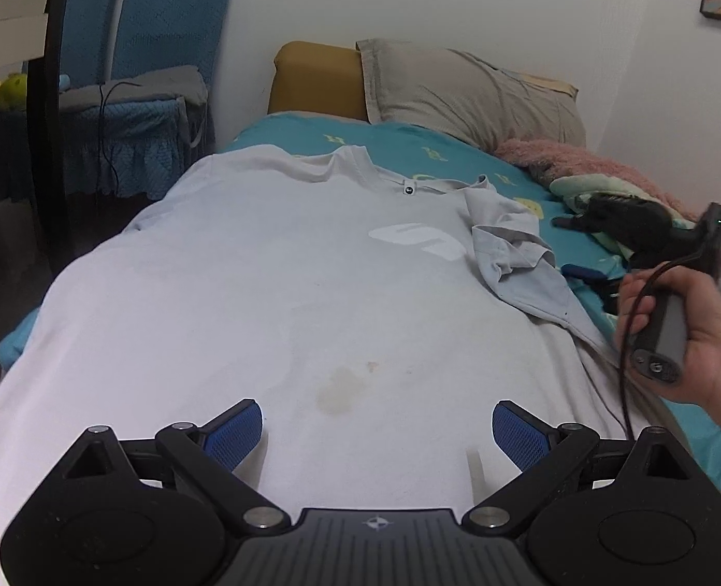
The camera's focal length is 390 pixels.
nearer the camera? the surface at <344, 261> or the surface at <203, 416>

The surface at <203, 416>.

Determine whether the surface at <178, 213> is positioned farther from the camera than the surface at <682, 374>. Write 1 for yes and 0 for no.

1

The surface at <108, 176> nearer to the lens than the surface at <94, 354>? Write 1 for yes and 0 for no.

0

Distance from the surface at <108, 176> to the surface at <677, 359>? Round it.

Approximately 101 cm.

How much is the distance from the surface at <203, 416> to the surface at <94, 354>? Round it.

Approximately 9 cm.

